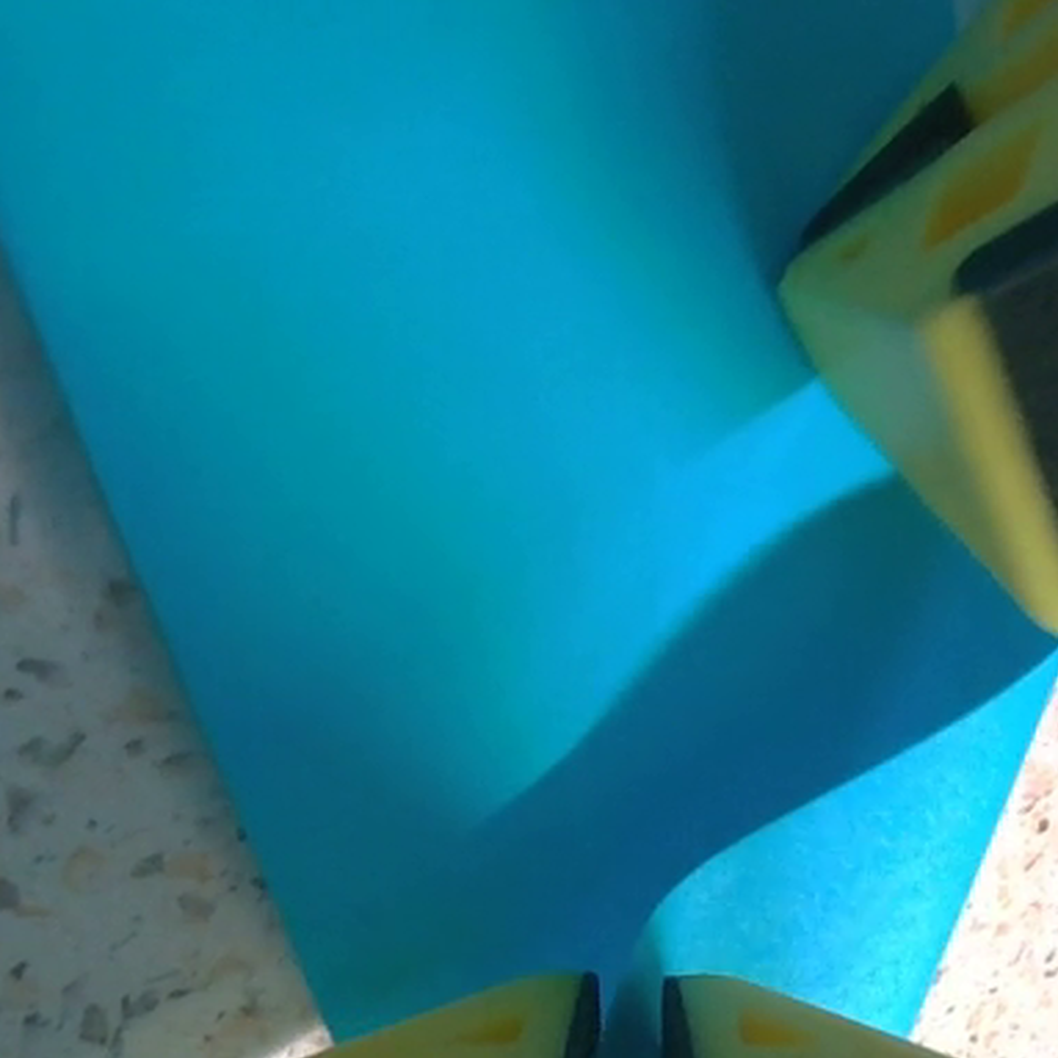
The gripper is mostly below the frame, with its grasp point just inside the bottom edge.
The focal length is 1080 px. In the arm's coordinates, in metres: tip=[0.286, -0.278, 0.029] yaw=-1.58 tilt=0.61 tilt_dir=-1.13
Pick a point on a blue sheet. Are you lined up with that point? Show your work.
Blue sheet: pixel (556, 617)
Spot straight below the gripper: (535, 936)
Offset right in the image ≈ 0.003 m
Offset up in the image ≈ 0.033 m
Image right, in the arm's axes = (cos(yaw), sin(yaw)) = (cos(-1.58), sin(-1.58)) = (-0.009, -1.000)
Image up, in the arm's axes = (-sin(yaw), cos(yaw)) = (1.000, -0.009)
Move = offset right × image right + offset up × image up = 0.003 × (-0.009, -1.000) + 0.033 × (1.000, -0.009) = (0.033, -0.003) m
New position = tip + move = (0.286, -0.278) + (0.033, -0.003) = (0.319, -0.281) m
Distance to move = √(0.033² + (-0.003)²) = 0.033 m
Lined up (within 0.02 m)? 0.033 ≥ 0.02, so no
